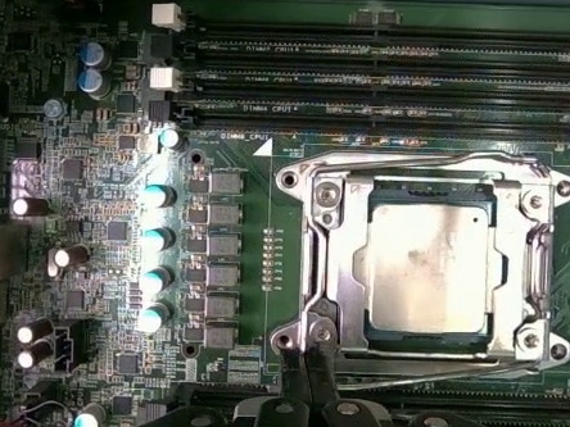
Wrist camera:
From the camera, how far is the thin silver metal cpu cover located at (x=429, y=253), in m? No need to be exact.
approximately 0.17 metres
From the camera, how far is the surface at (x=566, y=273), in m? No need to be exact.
approximately 0.18 metres
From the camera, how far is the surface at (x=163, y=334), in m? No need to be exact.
approximately 0.18 metres
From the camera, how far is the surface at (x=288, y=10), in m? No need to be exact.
approximately 0.17 metres
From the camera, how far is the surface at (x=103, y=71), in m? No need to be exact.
approximately 0.17 metres
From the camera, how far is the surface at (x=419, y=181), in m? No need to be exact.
approximately 0.17 metres
